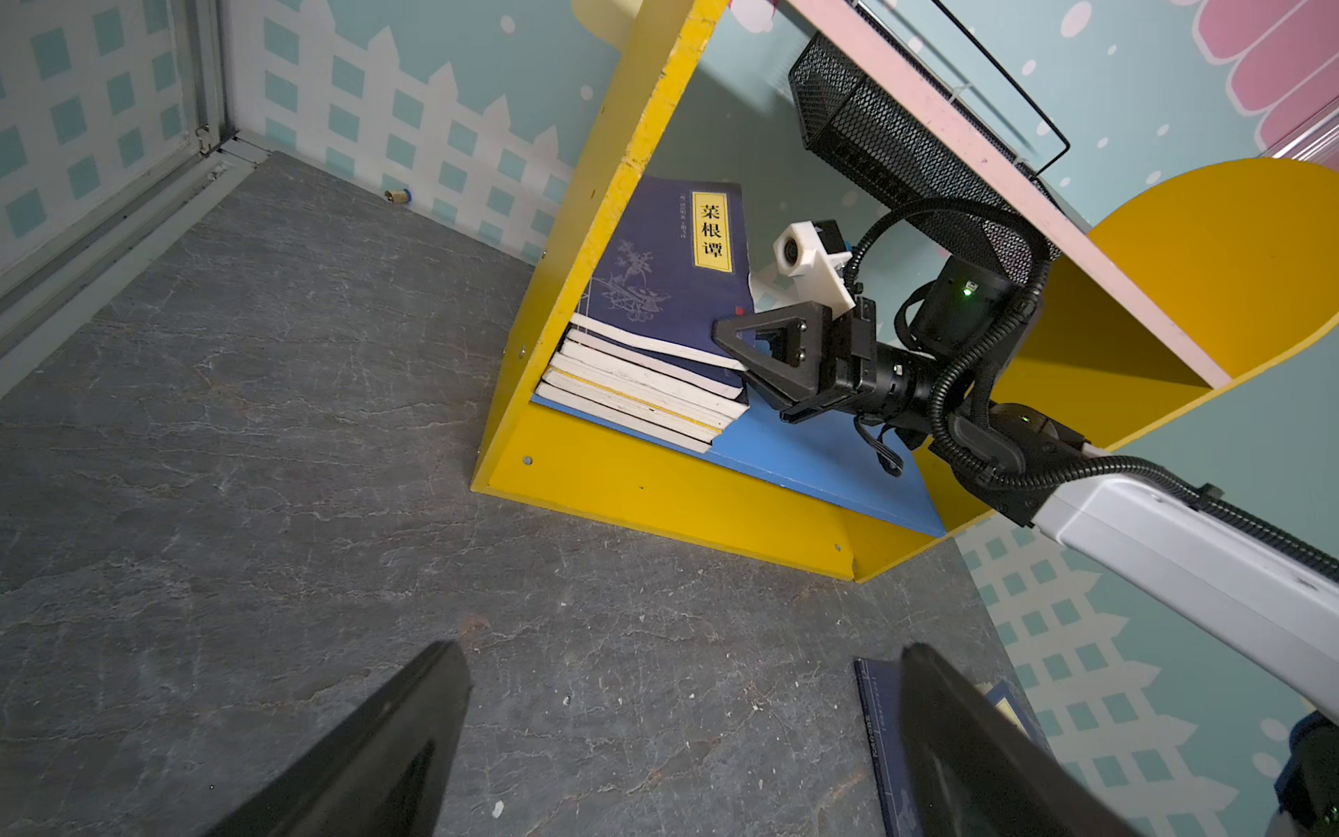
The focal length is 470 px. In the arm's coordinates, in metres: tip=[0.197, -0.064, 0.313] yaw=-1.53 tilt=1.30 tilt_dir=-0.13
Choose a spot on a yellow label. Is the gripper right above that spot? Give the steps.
Yellow label: at (708, 201)
Spot straight below the gripper: (407, 828)
Offset right in the picture ~ 0.065 m
Offset up in the picture ~ 0.379 m
Picture right, in the arm's axes = (cos(yaw), sin(yaw)) = (cos(-1.53), sin(-1.53)) = (0.041, -0.999)
Picture up, in the arm's axes = (-sin(yaw), cos(yaw)) = (0.999, 0.041)
Move = offset right * picture right + offset up * picture up = 0.065 * (0.041, -0.999) + 0.379 * (0.999, 0.041) = (0.381, -0.049) m
Target = tip + move = (0.197, -0.064) + (0.381, -0.049) = (0.578, -0.113) m
Length of the move = sqrt(0.381**2 + (-0.049)**2) = 0.384 m
Lined up (within 0.02 m)? 0.384 >= 0.02, so no
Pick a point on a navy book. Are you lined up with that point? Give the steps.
Navy book: at (671, 271)
Spot straight below the gripper: (407, 828)
Offset right in the picture ~ 0.043 m
Offset up in the picture ~ 0.284 m
Picture right, in the arm's axes = (cos(yaw), sin(yaw)) = (cos(-1.53), sin(-1.53)) = (0.041, -0.999)
Picture up, in the arm's axes = (-sin(yaw), cos(yaw)) = (0.999, 0.041)
Move = offset right * picture right + offset up * picture up = 0.043 * (0.041, -0.999) + 0.284 * (0.999, 0.041) = (0.285, -0.031) m
Target = tip + move = (0.197, -0.064) + (0.285, -0.031) = (0.482, -0.095) m
Length of the move = sqrt(0.285**2 + (-0.031)**2) = 0.287 m
Lined up (within 0.02 m)? 0.287 >= 0.02, so no
